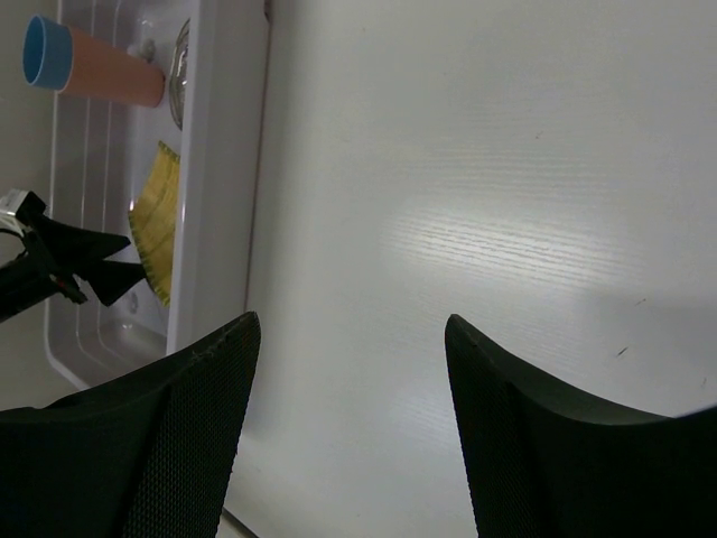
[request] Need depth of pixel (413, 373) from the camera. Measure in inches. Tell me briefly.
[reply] About 15.7 inches from the camera.
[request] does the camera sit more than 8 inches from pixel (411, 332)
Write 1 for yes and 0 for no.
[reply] 1
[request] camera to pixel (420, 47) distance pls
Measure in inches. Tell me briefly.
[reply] Roughly 15.4 inches.
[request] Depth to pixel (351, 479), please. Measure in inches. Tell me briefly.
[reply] 17.6 inches or so.
